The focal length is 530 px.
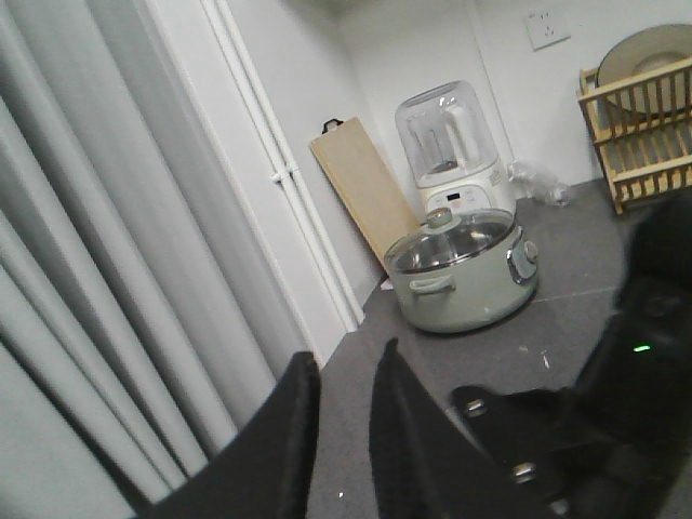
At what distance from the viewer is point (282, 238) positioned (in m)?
0.972

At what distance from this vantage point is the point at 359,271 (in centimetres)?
118.3

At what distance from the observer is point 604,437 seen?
25.2 centimetres

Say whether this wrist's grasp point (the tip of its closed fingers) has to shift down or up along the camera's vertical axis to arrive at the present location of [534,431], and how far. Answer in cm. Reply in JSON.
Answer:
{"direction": "down", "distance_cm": 5.8}

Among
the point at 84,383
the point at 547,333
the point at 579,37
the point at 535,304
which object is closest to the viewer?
the point at 84,383

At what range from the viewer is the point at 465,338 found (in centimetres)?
87.4

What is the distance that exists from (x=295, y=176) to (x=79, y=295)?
49.4 cm

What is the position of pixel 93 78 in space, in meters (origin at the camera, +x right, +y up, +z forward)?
(-0.328, 0.207, 0.696)

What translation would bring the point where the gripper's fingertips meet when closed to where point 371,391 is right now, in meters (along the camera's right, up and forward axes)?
(0.039, -0.210, 0.727)

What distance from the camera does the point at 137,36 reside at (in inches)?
30.78

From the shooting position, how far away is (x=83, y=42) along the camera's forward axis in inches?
26.98

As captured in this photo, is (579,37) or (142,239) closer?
(142,239)

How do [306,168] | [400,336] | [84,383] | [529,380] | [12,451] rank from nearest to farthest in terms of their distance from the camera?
[12,451]
[84,383]
[529,380]
[400,336]
[306,168]

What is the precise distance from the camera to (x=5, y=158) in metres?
0.582

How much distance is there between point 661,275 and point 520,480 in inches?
5.18

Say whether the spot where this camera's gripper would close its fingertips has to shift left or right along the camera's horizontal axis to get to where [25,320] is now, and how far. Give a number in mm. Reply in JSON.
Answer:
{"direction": "left", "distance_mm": 325}

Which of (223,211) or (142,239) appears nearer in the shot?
(142,239)

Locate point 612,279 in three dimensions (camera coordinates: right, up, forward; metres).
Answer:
(0.431, -0.067, 0.872)

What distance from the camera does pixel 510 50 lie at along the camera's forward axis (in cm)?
133.9

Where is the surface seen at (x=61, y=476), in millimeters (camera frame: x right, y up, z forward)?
(-299, -250, 564)

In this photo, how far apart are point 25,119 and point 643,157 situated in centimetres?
110.6

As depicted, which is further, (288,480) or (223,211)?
(223,211)

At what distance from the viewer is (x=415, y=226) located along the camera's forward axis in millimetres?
1391

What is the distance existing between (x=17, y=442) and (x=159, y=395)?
0.539 feet

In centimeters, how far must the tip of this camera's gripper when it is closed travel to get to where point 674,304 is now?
22.5

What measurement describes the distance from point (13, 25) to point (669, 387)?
719 mm

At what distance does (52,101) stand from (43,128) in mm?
34
